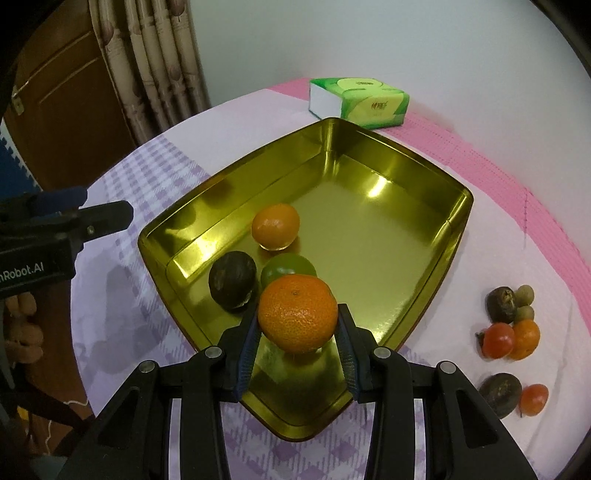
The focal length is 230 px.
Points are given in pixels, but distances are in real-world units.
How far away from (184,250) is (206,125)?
0.797ft

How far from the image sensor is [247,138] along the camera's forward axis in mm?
286

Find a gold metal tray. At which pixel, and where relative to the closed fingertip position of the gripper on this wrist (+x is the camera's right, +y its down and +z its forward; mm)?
(406,192), offset (109, -97, 82)

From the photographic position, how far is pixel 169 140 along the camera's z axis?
0.941 ft

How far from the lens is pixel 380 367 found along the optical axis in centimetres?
7.1

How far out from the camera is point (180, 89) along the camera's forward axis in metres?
0.737

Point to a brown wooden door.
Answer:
(70,103)

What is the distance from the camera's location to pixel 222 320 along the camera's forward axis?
0.502 ft

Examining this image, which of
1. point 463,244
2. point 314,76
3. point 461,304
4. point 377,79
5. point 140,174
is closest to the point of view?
point 461,304

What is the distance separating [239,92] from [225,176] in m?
0.759

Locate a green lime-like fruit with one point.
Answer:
(286, 268)

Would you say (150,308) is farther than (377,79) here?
No

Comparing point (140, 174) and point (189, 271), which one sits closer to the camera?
point (189, 271)

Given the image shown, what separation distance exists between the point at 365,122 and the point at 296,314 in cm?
28.8

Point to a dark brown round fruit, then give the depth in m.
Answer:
(232, 280), 0.136 m

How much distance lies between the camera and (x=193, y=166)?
0.833 feet

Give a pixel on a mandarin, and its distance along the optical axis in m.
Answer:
(275, 226), 0.165 m

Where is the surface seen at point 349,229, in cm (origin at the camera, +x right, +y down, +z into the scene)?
(4.2, -1.8, 19.1)

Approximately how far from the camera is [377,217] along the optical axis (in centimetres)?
19.7

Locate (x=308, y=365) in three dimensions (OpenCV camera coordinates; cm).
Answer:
(0.6, 7.4, 13.6)

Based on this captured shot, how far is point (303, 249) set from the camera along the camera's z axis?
182mm

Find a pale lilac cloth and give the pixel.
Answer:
[122,295]

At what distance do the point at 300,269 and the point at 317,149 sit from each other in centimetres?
15.5
